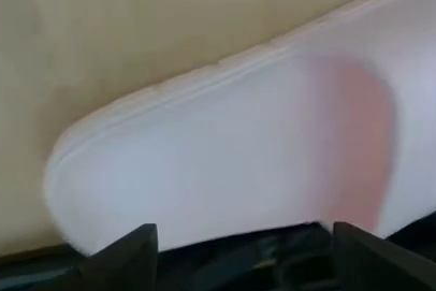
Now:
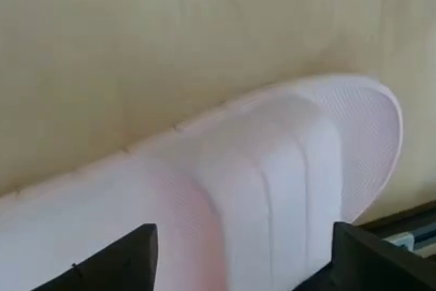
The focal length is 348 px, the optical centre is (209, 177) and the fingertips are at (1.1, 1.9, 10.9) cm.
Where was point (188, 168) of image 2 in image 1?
[357, 53]
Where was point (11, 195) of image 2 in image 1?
[152, 90]
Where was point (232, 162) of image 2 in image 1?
[413, 47]
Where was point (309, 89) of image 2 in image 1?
out of view
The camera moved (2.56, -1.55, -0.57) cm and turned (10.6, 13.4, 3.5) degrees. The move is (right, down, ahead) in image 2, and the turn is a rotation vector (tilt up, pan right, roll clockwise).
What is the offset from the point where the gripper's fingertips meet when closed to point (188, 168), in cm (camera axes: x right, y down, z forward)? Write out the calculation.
Same point in image 1: (357, 53)
Lens distortion: small
Without the rotation = (357, 53) rotated by (-10.6, -13.4, -3.5) degrees = (259, 122)
Parallax in x = 259 - 188 = 71 px
Pixels from centre = 259 - 209 = 50 px
Depth = (focal length × move right - pixels from centre × move ahead) / parallax = (348 × 2.56 - 50 × (-0.57)) / 71 = (890.88 - (-28.5)) / 71 = 919.38 / 71 = 12.9 cm
Right of the camera = (x - centre x) × depth / focal length = (188 - 209) × 12.9 / 348 = -0.8 cm
Down from the camera = (y - centre y) × depth / focal length = (168 - 177) × 12.9 / 348 = -0.3 cm
From the fingertips = (right, down, depth) - fingertips = (-0.8, -0.3, 12.9) - (1.1, 1.9, 10.9) = (-1.9, -2.2, 2.0) cm
Between the fingers? no
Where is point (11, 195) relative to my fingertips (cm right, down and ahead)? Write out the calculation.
Same point in image 1: (152, 90)
Lens distortion: small
Without the rotation = (152, 90) rotated by (-10.6, -13.4, -3.5) degrees = (63, 159)
Parallax in x = 63 - 11 = 52 px
Pixels from centre = 63 - 209 = -146 px
Depth = (focal length × move right - pixels from centre × move ahead) / parallax = (348 × 2.56 - (-146) × (-0.57)) / 52 = (890.88 - 83.22) / 52 = 807.66 / 52 = 15.5 cm
Right of the camera = (x - centre x) × depth / focal length = (11 - 209) × 15.5 / 348 = -8.8 cm
Down from the camera = (y - centre y) × depth / focal length = (195 - 177) × 15.5 / 348 = 0.8 cm
From the fingertips = (right, down, depth) - fingertips = (-8.8, 0.8, 15.5) - (1.1, 1.9, 10.9) = (-9.9, -1.1, 4.6) cm
Between the fingers? no
